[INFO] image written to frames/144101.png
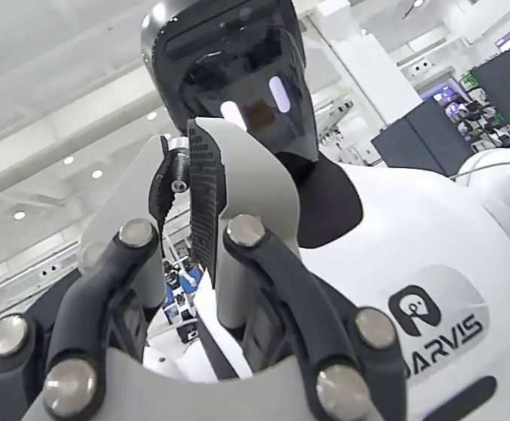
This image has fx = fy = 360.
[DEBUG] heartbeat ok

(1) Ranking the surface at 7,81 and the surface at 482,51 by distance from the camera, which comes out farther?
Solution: surface at 482,51
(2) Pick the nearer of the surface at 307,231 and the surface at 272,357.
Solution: surface at 272,357
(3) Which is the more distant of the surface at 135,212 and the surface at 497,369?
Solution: surface at 497,369
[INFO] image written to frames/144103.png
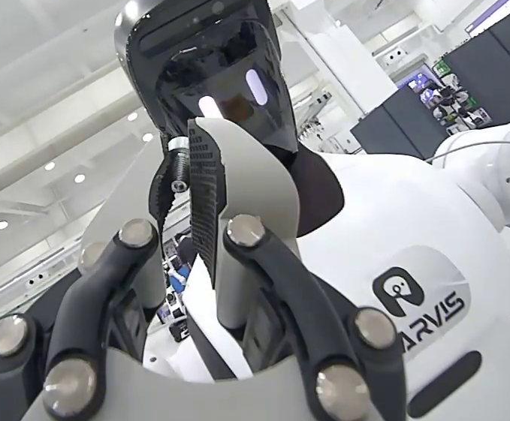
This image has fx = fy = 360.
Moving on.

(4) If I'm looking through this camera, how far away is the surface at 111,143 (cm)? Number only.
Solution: 518.0
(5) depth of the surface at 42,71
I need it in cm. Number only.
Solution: 363.2
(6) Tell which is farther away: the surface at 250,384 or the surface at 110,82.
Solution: surface at 110,82
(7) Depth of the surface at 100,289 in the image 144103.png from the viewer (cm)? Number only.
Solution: 7.5
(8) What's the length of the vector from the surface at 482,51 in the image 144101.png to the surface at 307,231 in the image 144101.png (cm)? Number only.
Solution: 711.4
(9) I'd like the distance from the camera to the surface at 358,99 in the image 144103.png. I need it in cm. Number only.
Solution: 459.9
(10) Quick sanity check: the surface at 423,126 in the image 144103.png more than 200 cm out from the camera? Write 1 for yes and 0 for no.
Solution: 1
